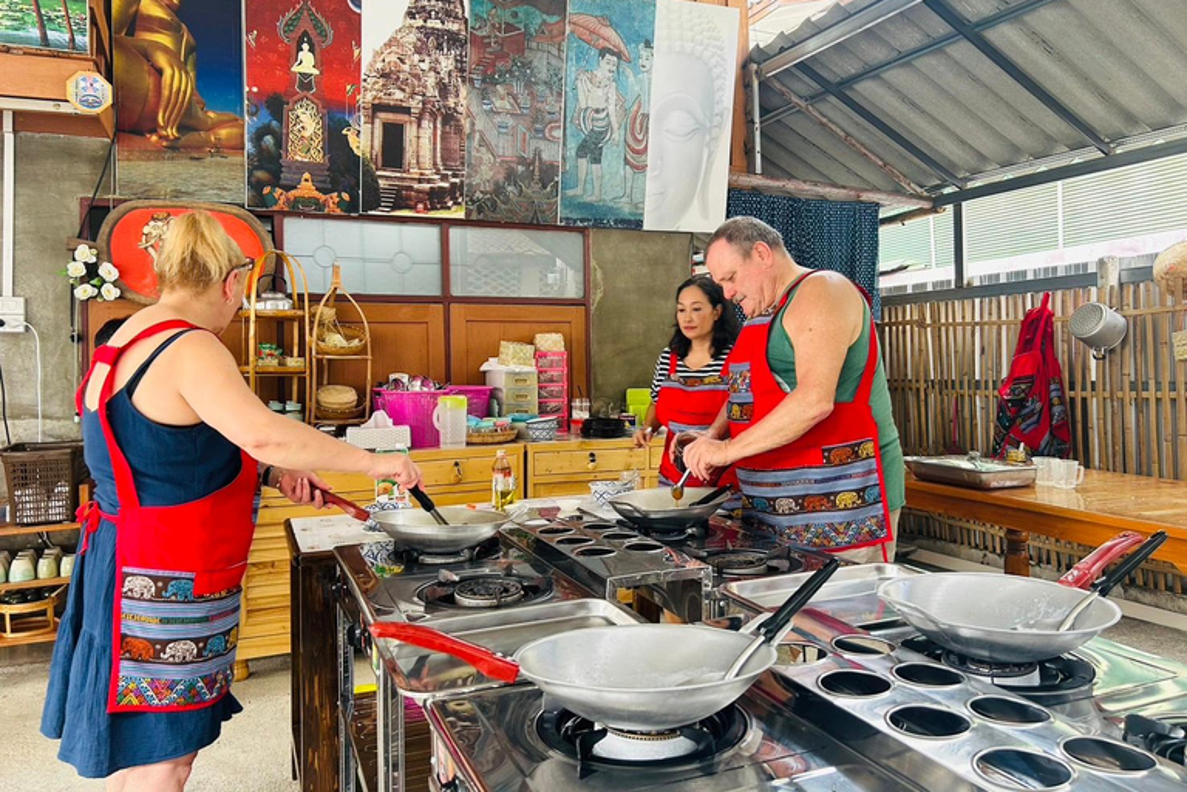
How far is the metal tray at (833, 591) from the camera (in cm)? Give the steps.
Opposite edges: (728, 599), (925, 570)
Real size ~ 38.8 cm
Apparent size = sqrt((925 - 728)**2 + (599 - 570)**2) = 199 px
Focal length ~ 820 px
Depth = focal length * real size / apparent size = 820 * 38.8 / 199 = 159.9 cm
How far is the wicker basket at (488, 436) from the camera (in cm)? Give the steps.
Opposite edges: (466, 437), (517, 435)
Real size ~ 29.7 cm
Apparent size = sqrt((517 - 466)**2 + (437 - 435)**2) = 51 px
Depth = focal length * real size / apparent size = 820 * 29.7 / 51 = 477.5 cm
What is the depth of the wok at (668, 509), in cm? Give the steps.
Opposite edges: (609, 500), (726, 500)
Real size ~ 30.3 cm
Apparent size = 726 - 609 = 117 px
Depth = focal length * real size / apparent size = 820 * 30.3 / 117 = 212.4 cm
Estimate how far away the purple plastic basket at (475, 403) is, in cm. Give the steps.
Opposite edges: (445, 391), (492, 391)
Real size ~ 29.5 cm
Apparent size = 492 - 445 = 47 px
Depth = focal length * real size / apparent size = 820 * 29.5 / 47 = 514.7 cm
